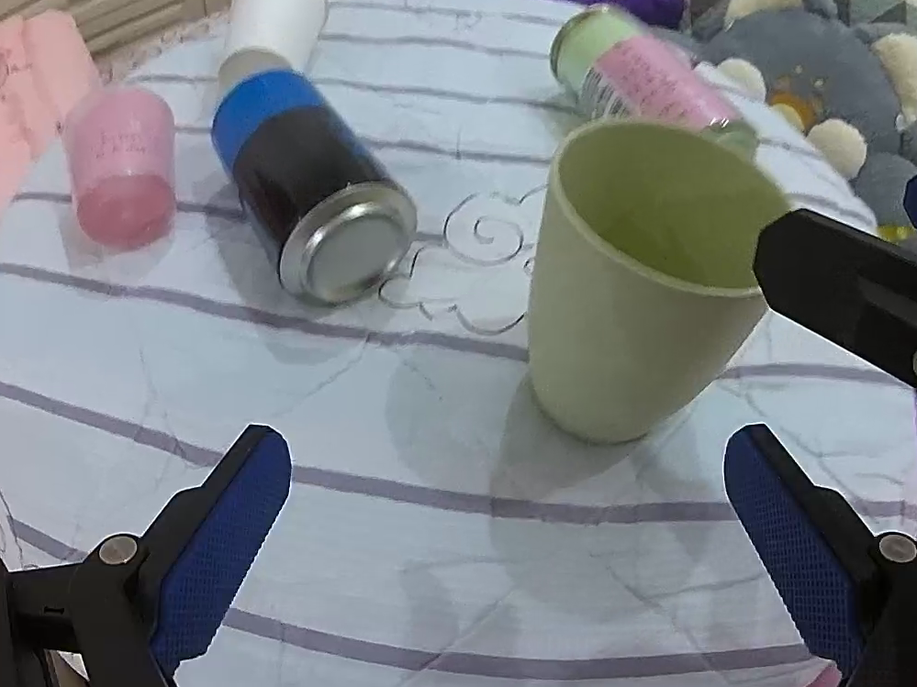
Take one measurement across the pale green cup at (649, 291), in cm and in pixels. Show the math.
True span ≈ 11.2 cm
Opposite edges: (619, 441), (682, 129)
Span in pixels = √((682 - 619)² + (441 - 129)²) = 318 px
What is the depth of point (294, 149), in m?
0.22
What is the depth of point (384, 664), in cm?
14.6
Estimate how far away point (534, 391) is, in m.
0.22
